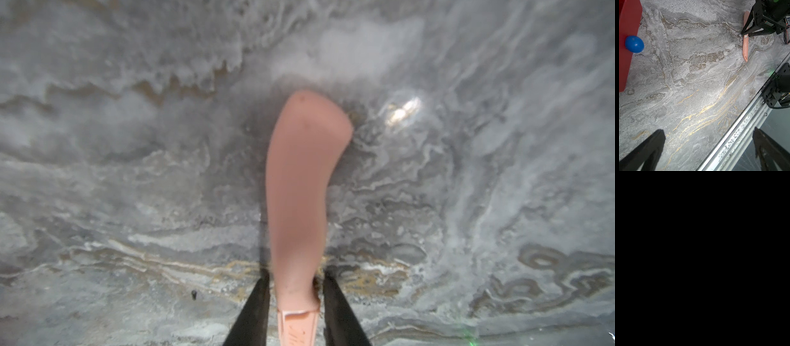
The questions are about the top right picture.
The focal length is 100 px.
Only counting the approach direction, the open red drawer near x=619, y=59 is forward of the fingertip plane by 103 mm.
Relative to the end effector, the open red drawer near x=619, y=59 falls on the left.
